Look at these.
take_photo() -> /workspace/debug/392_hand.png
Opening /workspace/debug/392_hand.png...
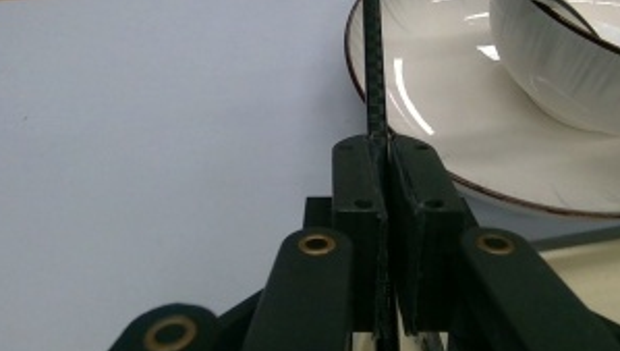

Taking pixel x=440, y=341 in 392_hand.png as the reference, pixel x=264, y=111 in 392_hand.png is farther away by 0.078 m.
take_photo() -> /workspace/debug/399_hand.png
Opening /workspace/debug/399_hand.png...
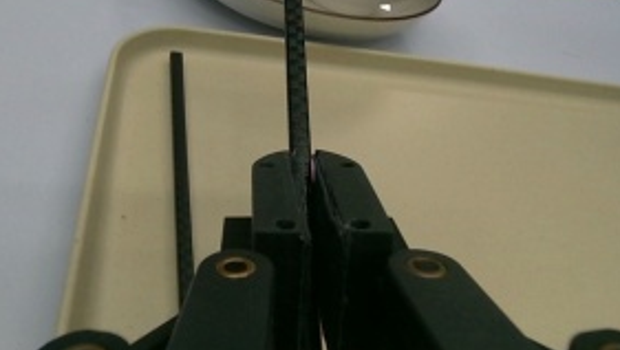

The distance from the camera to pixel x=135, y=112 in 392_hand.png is 0.226 m.
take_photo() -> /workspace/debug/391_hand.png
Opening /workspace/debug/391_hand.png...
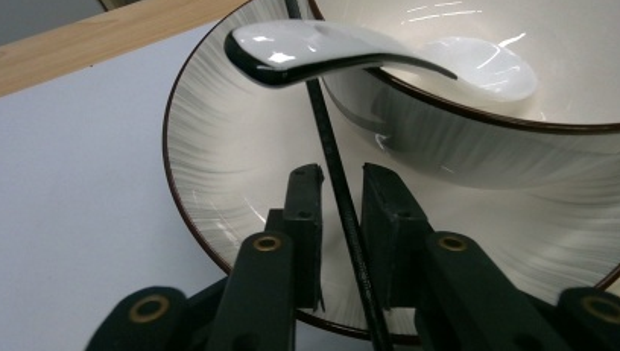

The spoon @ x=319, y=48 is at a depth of 0.061 m.
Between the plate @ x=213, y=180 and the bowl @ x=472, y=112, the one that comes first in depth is the bowl.
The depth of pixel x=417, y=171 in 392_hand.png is 0.089 m.
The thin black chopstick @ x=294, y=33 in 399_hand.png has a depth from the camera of 0.122 m.
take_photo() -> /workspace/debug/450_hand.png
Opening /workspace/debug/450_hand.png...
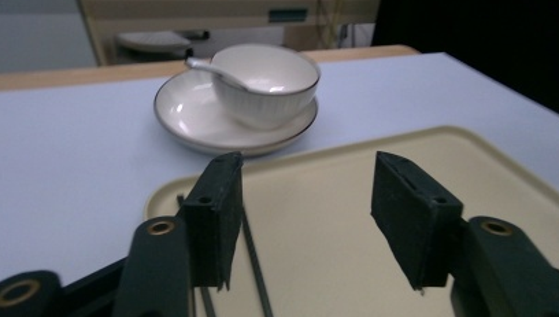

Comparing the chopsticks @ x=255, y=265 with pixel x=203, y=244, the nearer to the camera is pixel x=203, y=244.
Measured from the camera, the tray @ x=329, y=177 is 0.294 m away.
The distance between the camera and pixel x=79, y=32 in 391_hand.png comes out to 0.254 m.
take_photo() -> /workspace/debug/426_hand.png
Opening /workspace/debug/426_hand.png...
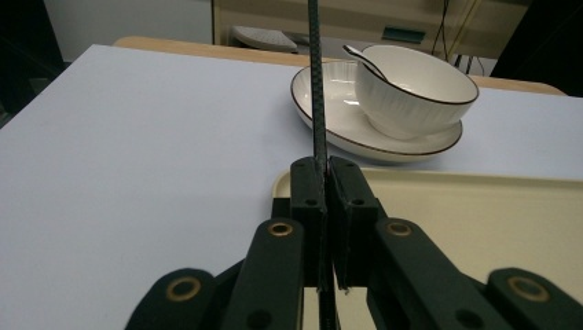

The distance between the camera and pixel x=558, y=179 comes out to 0.286 m.
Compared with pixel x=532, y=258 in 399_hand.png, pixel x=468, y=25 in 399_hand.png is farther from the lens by 0.167 m.
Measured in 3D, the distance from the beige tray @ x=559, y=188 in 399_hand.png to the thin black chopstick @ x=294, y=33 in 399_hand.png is 0.181 m.
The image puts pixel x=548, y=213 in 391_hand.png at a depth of 0.118 m.
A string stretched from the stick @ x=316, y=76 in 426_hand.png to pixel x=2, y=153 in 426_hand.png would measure 0.254 m.
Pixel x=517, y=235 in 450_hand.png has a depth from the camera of 0.063 m.
